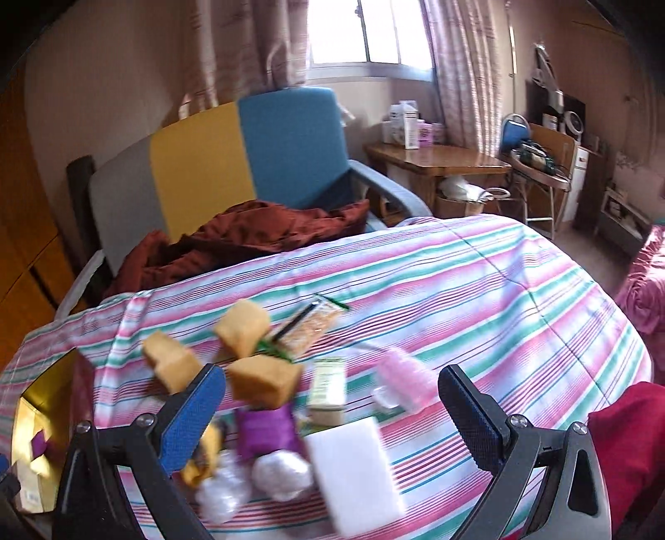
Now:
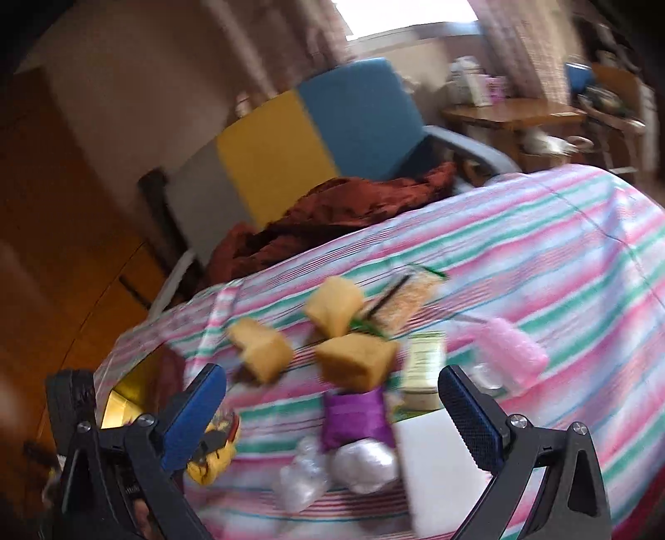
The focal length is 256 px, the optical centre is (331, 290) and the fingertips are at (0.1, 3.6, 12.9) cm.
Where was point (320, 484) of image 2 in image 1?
[242, 494]
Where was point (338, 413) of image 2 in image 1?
[252, 428]
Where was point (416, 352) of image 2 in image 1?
[321, 374]
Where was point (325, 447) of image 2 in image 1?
[242, 459]
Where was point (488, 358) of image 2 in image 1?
[386, 382]
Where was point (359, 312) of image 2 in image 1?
[266, 335]
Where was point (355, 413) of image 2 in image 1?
[269, 428]
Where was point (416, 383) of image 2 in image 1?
[322, 401]
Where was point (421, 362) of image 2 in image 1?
[325, 383]
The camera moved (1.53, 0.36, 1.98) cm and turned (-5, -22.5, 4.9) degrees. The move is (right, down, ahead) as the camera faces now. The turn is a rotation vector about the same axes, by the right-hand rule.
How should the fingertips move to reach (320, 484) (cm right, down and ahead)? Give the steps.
In image 1: (242, 494)
Lens distortion: too large to triangulate
Depth by eye ~ 15.9 cm
Right of the camera ~ -0.9 cm
Down from the camera ~ 15.2 cm
Offset = (right, down, depth) - fingertips = (-0.9, 15.2, 15.9) - (0.1, 3.6, 12.9) = (-1.0, 11.6, 3.0) cm
Would closing now pinch that exact spot? no
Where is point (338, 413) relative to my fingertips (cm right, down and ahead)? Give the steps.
In image 1: (252, 428)
Lens distortion: too large to triangulate
Depth by eye ~ 18.6 cm
Right of the camera ~ 0.5 cm
Down from the camera ~ 9.7 cm
Offset = (right, down, depth) - fingertips = (0.5, 9.7, 18.6) - (0.1, 3.6, 12.9) = (0.4, 6.1, 5.7) cm
Would closing now pinch that exact spot? no
